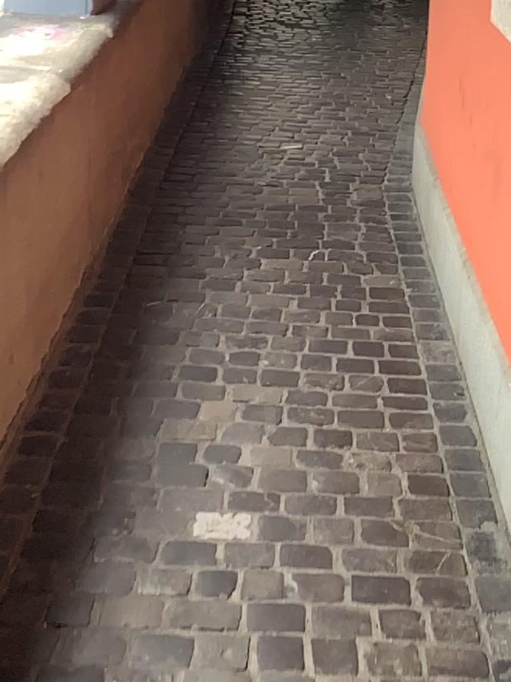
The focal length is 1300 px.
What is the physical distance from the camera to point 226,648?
7.10ft

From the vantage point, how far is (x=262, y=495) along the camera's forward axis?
103 inches

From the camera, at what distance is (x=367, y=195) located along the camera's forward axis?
14.7 ft

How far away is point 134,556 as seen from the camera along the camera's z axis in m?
2.41

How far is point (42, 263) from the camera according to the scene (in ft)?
9.77

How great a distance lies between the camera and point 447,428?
2.87 m

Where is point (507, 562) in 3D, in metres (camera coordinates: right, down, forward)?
(0.44, 0.39, 2.30)

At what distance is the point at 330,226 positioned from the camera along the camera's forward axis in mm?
4169

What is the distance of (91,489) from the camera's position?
8.62 feet

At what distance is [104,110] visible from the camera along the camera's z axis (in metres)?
3.80
